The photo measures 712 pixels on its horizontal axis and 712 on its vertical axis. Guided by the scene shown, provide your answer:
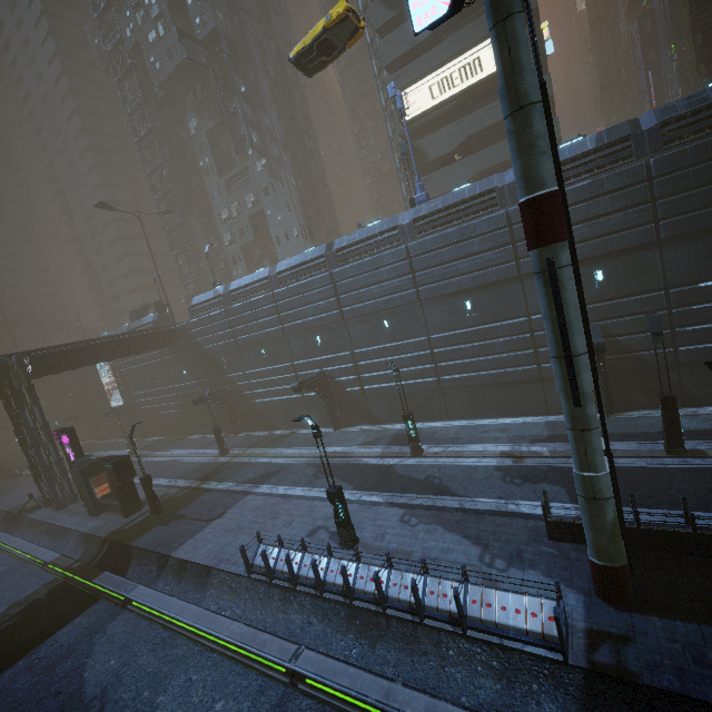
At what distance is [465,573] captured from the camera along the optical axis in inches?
388

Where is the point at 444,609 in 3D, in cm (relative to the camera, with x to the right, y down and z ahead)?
(244, 698, 982)

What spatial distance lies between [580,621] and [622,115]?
229ft

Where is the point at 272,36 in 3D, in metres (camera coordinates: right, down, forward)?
(-10.64, -40.51, 45.09)

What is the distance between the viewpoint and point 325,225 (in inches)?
1886

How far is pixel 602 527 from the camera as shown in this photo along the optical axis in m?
8.66

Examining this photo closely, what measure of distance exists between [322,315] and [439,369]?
971 cm

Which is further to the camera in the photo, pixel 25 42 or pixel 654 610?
pixel 25 42

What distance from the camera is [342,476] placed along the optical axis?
2011 centimetres

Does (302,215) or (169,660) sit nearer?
(169,660)

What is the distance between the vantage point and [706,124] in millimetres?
15133

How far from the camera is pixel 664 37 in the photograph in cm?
3619

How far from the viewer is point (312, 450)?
25500 mm

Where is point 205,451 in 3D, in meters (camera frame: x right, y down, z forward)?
(-13.72, 8.66, 32.41)

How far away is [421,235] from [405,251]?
137cm

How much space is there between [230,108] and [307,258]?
89.6 feet

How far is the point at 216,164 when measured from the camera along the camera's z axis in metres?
47.3

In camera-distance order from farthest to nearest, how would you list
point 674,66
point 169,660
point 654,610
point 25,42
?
point 25,42 > point 674,66 > point 169,660 > point 654,610

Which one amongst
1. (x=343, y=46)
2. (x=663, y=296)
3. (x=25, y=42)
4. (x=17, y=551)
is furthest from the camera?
(x=25, y=42)

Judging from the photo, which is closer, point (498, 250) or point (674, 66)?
point (498, 250)

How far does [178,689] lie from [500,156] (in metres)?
36.1

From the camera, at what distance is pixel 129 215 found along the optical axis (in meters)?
63.3

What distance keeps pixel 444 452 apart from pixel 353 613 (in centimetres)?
1026
